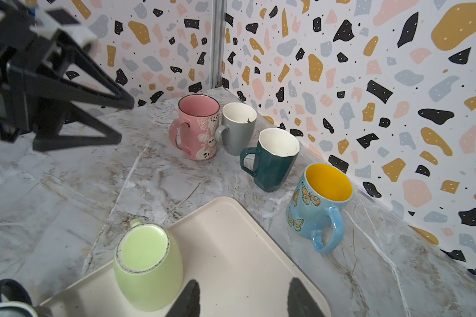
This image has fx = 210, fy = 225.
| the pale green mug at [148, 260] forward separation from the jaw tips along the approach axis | 10.6 centimetres |
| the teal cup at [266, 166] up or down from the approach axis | down |
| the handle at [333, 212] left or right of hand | right |
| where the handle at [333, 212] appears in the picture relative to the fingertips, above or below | above |
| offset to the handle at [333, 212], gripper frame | right: 14.1 centimetres, then down: 11.4 centimetres, then forward: 20.0 centimetres |
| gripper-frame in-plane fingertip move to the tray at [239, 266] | left: 0.5 centimetres, then down: 20.3 centimetres |
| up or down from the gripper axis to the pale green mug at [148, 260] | down |
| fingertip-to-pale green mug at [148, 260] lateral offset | left: 10.5 centimetres |
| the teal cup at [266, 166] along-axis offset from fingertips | 30.7 centimetres |
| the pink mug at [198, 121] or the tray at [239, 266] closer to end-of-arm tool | the tray |
